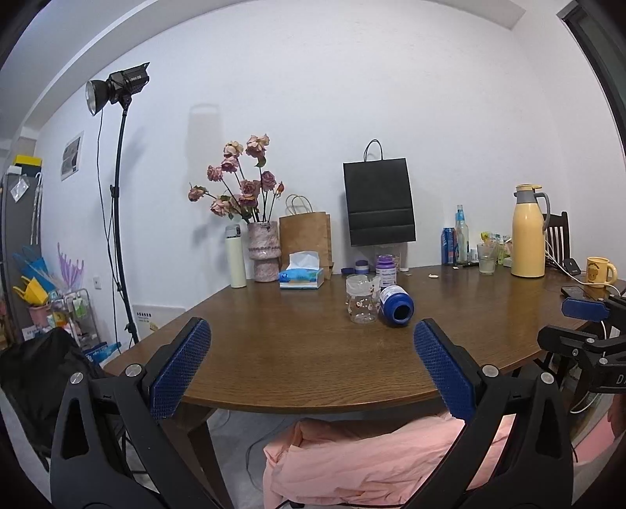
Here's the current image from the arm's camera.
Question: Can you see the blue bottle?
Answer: Yes.

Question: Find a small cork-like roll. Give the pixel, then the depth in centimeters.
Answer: I don't see any small cork-like roll in this image.

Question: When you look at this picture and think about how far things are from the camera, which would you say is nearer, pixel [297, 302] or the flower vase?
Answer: Pixel [297, 302] sits closer.

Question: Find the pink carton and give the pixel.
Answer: I can't tell, because I don't see any pink carton.

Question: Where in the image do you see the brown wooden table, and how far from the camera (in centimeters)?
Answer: [273, 352], 37 cm

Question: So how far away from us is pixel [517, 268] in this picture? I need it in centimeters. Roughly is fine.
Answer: I'd say 59 cm.

